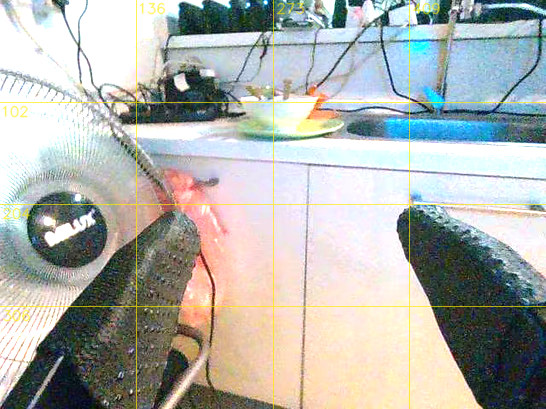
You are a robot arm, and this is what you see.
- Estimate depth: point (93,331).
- 2.3 in
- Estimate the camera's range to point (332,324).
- 29.5 in
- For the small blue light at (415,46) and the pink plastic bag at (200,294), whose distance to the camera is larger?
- The small blue light
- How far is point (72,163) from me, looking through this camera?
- 19.7 in
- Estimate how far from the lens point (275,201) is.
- 26.6 in
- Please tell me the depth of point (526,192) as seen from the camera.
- 21.1 in
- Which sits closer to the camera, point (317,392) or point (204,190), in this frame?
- Point (204,190)
